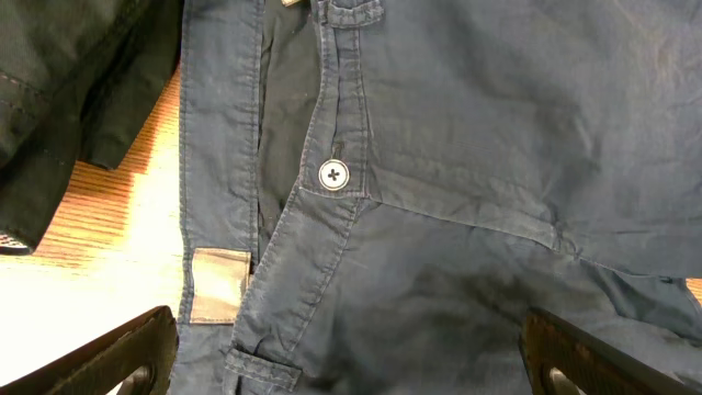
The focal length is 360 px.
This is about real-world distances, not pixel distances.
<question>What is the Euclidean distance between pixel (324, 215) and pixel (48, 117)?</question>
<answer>Around 0.128 m.</answer>
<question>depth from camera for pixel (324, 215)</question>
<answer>Pixel (324, 215) sits about 0.198 m away.</answer>
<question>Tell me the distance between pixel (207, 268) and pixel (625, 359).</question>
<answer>Just about 0.186 m.</answer>
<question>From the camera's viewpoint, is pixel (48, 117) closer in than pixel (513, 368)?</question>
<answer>Yes</answer>
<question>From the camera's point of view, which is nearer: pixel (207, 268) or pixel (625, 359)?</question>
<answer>pixel (625, 359)</answer>
